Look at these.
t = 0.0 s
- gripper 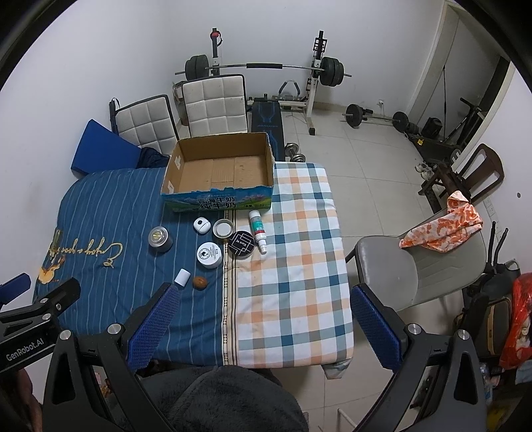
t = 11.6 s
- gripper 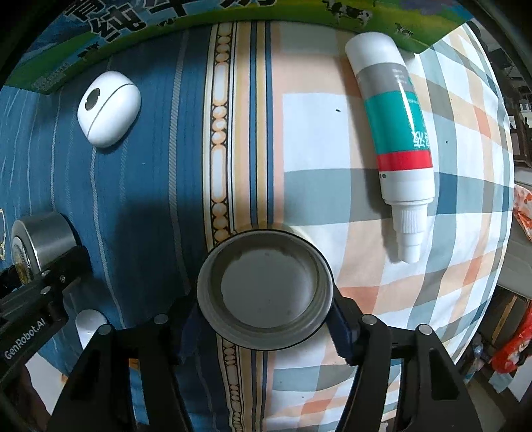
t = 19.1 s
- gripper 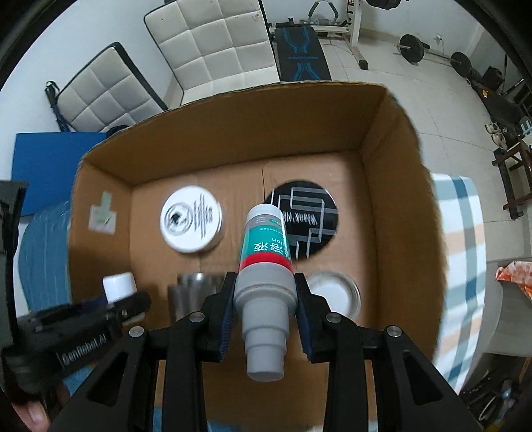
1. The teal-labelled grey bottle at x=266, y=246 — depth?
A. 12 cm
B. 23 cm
A.
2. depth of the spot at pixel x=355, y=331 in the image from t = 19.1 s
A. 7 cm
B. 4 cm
A.
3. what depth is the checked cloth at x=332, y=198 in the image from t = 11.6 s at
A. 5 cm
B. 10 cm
B.
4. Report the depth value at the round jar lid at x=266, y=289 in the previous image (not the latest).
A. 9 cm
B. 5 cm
A.
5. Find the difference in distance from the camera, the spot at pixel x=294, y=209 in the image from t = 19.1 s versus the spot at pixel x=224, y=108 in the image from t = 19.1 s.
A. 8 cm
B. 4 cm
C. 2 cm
B.
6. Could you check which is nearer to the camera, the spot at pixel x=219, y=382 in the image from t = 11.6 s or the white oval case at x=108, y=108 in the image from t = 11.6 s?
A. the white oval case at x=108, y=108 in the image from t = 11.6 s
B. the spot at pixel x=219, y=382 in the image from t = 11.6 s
A.
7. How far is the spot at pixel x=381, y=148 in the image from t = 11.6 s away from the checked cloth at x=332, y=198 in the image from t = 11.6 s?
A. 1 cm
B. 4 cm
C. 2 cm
B.
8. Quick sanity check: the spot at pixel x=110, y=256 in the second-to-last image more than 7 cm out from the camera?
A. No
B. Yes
B.
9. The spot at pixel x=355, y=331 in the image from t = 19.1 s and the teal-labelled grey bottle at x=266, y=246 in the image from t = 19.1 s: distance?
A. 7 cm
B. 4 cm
A.
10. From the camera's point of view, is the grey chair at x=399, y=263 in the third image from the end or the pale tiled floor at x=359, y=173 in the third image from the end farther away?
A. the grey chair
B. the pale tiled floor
B.
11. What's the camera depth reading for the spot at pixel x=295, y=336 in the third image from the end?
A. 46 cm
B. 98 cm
A.
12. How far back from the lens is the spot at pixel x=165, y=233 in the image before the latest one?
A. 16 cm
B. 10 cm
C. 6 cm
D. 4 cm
B.
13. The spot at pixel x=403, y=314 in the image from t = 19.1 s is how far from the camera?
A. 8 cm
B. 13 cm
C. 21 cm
B.
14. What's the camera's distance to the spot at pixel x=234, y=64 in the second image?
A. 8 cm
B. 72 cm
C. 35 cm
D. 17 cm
A.
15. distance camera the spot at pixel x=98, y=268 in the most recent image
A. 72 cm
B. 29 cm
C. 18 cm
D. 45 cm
C.
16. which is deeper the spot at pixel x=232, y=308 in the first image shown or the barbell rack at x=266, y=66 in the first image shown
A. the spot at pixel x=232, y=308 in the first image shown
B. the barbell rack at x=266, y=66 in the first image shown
B.
